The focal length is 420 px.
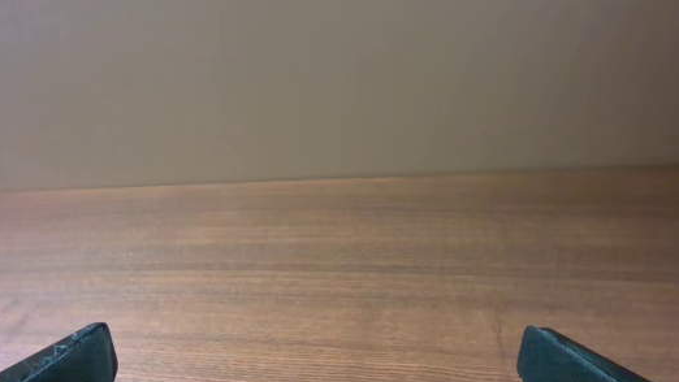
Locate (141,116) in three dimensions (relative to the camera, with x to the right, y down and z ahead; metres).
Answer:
(-0.294, -0.111, 0.614)

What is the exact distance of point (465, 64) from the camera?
53.5cm

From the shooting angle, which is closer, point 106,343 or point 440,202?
point 106,343

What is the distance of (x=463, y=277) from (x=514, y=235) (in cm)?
9.5

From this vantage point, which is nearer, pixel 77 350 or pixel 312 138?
pixel 77 350

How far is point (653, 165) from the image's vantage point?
56.8 centimetres

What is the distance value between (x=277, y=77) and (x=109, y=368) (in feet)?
1.68

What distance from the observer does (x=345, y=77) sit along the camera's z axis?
557 mm

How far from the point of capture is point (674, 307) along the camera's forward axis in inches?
13.49

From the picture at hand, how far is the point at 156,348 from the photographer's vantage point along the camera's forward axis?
35.1 cm

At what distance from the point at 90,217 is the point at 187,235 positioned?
0.605ft

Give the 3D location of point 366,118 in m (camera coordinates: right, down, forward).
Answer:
(0.036, -0.099, 0.582)

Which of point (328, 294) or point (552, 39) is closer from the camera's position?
point (328, 294)

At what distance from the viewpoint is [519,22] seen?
0.51m

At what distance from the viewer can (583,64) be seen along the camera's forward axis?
522 mm

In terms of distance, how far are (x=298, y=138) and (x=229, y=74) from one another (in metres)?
0.13

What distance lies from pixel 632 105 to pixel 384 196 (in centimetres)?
33.3

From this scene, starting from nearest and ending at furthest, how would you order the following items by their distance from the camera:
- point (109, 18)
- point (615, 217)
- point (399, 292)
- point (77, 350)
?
point (77, 350) → point (399, 292) → point (615, 217) → point (109, 18)

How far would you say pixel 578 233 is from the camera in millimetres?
447

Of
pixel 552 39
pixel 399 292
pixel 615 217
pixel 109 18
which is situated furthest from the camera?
pixel 109 18

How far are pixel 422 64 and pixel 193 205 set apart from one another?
36.4cm

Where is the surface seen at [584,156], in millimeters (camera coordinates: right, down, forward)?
(331, -47, 577)

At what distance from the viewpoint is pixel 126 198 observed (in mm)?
639
